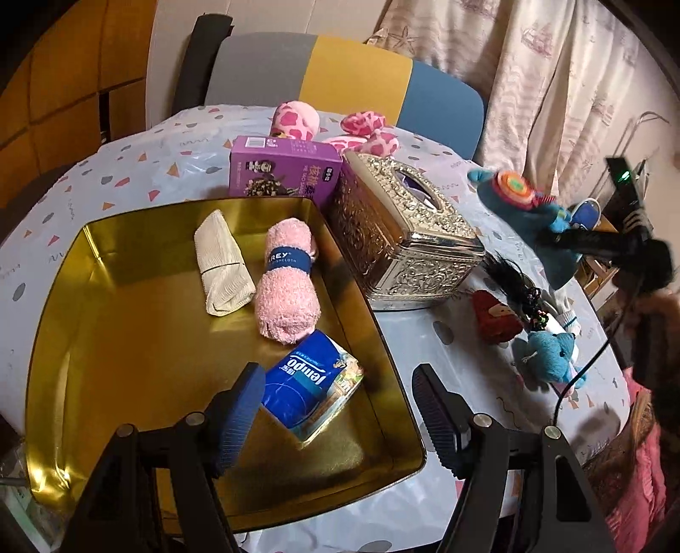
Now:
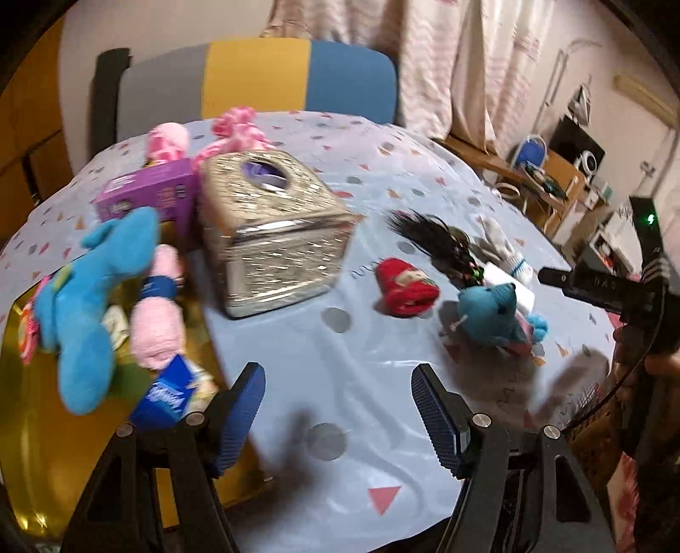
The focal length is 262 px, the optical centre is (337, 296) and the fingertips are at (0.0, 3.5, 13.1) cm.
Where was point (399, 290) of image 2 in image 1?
[492, 320]
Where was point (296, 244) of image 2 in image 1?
[446, 261]
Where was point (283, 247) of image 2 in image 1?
[438, 260]
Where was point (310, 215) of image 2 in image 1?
[462, 240]
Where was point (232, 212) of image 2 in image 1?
[406, 216]
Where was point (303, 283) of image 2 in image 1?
[429, 294]
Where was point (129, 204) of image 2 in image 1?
[269, 168]
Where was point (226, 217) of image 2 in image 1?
[400, 218]
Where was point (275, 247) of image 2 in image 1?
[433, 258]
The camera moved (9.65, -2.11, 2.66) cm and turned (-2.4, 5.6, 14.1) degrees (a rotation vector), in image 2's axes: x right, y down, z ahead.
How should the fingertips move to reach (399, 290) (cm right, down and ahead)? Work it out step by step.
Same point in image 1: (492, 320)
Lens distortion: too large to triangulate
Depth ~ 26.8 cm
Right of the camera ~ 6.5 cm
Down from the camera ~ -0.6 cm
Offset = (right, down, depth) - fingertips = (6.5, -0.6, 26.8) - (0.0, 3.5, 13.1) = (6.5, -4.1, 13.7) cm
Would the fingertips close on that exact spot? no
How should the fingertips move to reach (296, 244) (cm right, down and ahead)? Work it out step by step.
Same point in image 1: (446, 261)
Lens distortion: too large to triangulate
Depth ~ 20.1 cm
Right of the camera = (x - centre x) * depth / focal length = (296 - 337) * 20.1 / 262 = -3.1 cm
Down from the camera = (y - centre y) * depth / focal length = (244 - 296) * 20.1 / 262 = -4.0 cm
Offset = (right, down, depth) - fingertips = (-3.1, -4.0, 20.1) - (0.0, 3.5, 13.1) = (-3.1, -7.5, 7.0) cm
Would the fingertips close on that exact spot? no
